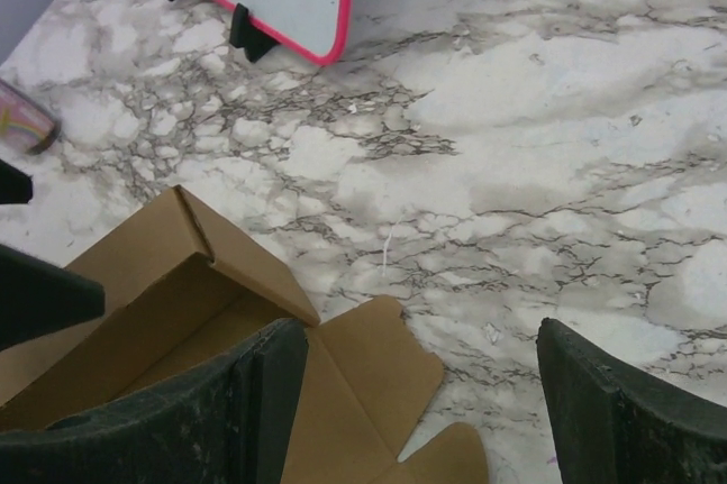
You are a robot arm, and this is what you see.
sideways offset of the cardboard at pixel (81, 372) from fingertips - left 16.2 centimeters
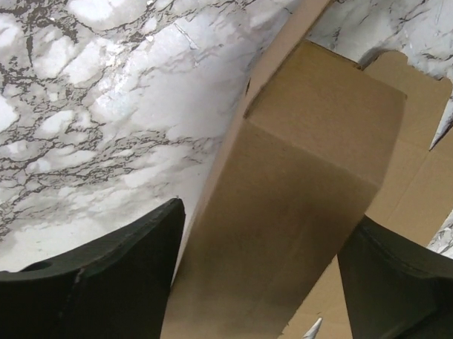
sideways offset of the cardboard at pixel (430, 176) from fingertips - right 12.6 centimeters
